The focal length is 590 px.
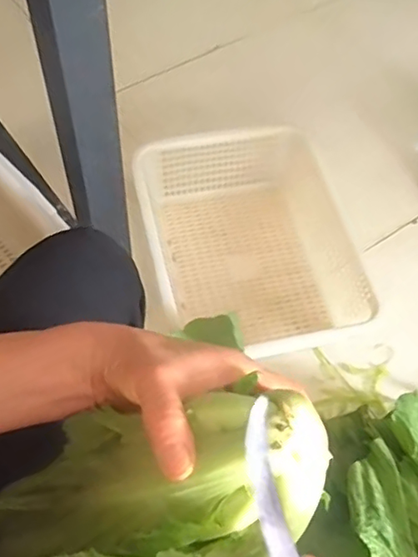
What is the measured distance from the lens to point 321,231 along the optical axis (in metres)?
1.048

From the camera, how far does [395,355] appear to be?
3.226 feet

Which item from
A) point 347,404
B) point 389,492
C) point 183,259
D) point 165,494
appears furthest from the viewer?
point 183,259

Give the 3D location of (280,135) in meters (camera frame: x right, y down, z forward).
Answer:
(0.129, -0.258, 1.082)

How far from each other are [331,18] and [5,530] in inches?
54.14

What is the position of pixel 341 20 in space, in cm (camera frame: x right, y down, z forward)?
(31.5, -61.0, 142.8)

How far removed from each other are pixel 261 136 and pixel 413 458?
23.98 inches

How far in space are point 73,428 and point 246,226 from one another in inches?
29.53

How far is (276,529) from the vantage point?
24.1 cm

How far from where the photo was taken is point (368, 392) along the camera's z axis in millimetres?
942

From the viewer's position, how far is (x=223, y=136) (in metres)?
1.070

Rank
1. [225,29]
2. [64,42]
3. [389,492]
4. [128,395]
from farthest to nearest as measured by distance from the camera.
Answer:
[225,29] → [389,492] → [64,42] → [128,395]

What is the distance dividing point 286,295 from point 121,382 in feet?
2.348

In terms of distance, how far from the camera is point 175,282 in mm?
1023

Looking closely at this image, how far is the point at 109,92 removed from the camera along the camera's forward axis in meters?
0.568

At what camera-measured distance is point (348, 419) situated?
0.879 m

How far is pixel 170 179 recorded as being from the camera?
108.5 cm

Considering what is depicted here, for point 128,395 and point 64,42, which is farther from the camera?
point 64,42

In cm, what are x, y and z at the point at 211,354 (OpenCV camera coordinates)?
(0.1, 4.4, 33.8)

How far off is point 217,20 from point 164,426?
128.5 cm

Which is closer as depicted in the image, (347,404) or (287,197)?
(347,404)

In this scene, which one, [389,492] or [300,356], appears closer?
[389,492]

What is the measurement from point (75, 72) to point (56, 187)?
696 mm
